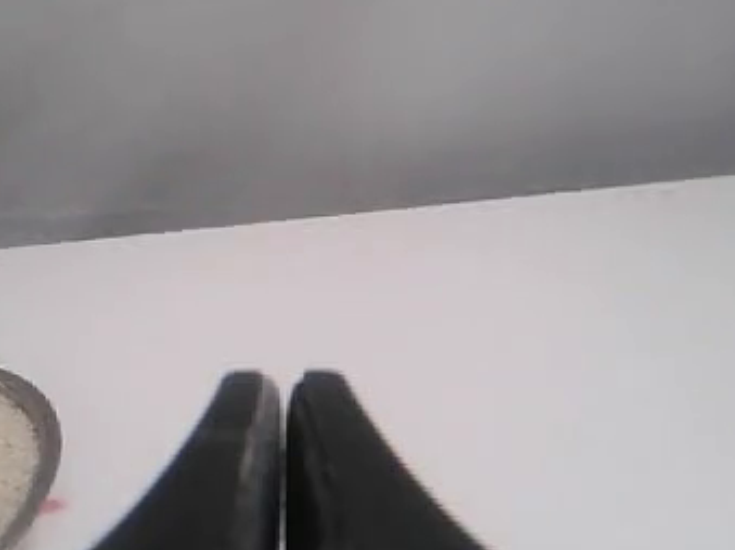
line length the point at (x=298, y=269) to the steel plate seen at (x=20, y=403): 21.6 cm
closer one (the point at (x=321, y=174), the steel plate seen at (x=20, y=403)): The steel plate seen at (x=20, y=403)
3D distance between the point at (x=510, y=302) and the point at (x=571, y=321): 3.9 cm
